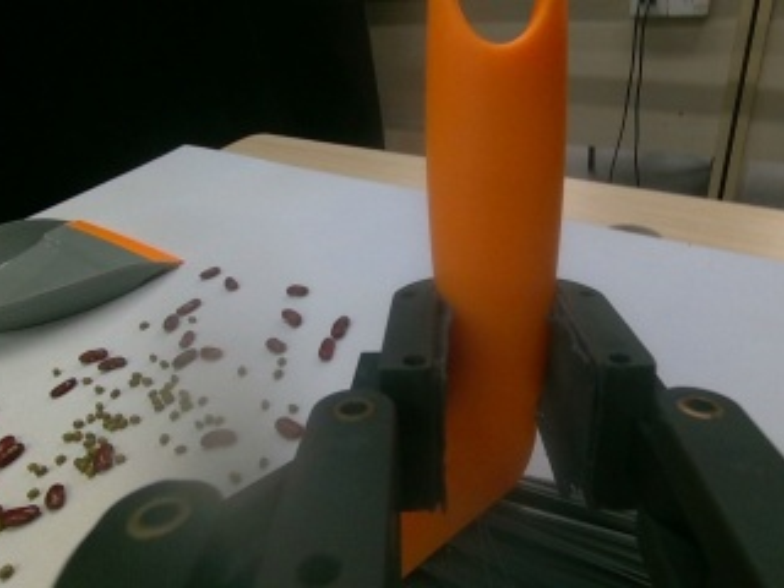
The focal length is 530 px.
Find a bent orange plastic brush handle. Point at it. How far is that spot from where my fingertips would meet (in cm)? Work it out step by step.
Where the fingertips would meet: pixel (487, 324), depth ≈ 11.2 cm
Bent orange plastic brush handle: pixel (493, 116), depth ≈ 8.0 cm
Ahead = object depth - fingertip depth = 8.0 - 11.2 = -3.2 cm
Right of the fingertips ≈ -0.1 cm
Down from the fingertips ≈ -3.3 cm
Total distance = √(ahead² + right² + down²) = √((-3.2)² + (-0.1)² + (-3.3)²) = 4.6 cm
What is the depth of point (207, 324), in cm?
34.7
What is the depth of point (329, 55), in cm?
122.4
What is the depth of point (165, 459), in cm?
26.0
